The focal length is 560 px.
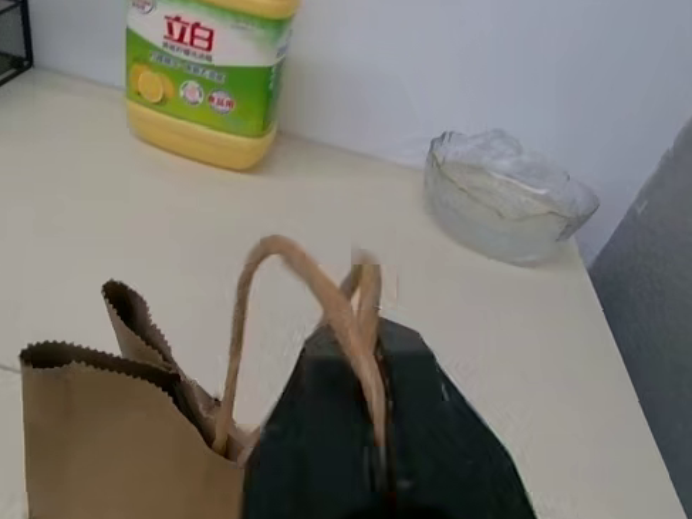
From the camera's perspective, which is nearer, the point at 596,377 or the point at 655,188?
the point at 596,377

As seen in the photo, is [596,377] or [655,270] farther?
[655,270]

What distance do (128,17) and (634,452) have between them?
1.751 ft

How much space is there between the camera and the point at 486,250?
558 millimetres

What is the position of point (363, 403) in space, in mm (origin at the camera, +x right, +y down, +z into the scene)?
(2, 17, 64)

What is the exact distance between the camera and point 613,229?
0.705 meters

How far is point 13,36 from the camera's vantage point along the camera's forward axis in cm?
59.2

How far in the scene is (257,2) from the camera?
46.7cm

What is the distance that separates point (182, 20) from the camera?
479mm

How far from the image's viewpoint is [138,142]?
1.829 feet

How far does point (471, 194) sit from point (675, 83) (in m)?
0.262

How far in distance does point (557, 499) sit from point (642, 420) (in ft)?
0.412

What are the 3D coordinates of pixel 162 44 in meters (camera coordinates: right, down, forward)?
(-0.162, -0.190, 0.492)

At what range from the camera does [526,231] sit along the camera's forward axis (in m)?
0.542

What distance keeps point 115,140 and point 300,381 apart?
54.9 cm

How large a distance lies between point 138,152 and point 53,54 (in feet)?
0.666

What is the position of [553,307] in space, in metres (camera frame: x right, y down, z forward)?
(0.186, 0.044, 0.518)

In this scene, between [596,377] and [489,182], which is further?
[489,182]

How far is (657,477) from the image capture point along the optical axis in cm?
37.9

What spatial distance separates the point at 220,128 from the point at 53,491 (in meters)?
0.391

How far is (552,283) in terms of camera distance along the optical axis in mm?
553
